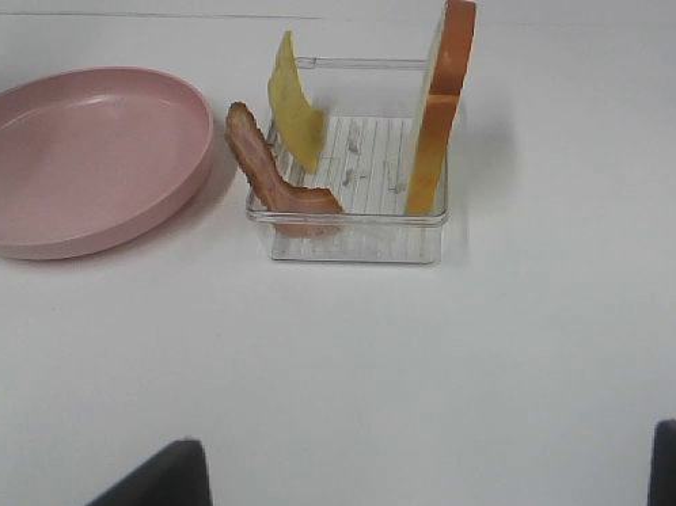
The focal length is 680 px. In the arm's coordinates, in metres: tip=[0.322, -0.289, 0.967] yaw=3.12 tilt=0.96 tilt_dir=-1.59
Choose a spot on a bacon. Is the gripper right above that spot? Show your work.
Bacon: at (285, 197)
Going straight down, the gripper lands: below the image
Gap right in the image ≈ -0.085 m
Gap up in the image ≈ 0.274 m
Image right, in the arm's axes = (cos(yaw), sin(yaw)) = (cos(3.12), sin(3.12)) = (-1.000, 0.022)
Image up, in the arm's axes = (-sin(yaw), cos(yaw)) = (-0.022, -1.000)
Move = gap right × image right + gap up × image up = -0.085 × (-1.000, 0.022) + 0.274 × (-0.022, -1.000) = (0.079, -0.276) m
Target = tip + move = (0.322, -0.289) + (0.079, -0.276) = (0.401, -0.565) m
Length of the move = √(0.079² + (-0.276)²) = 0.287 m
Lined up (within 0.02 m)? 0.287 ≥ 0.02, so no
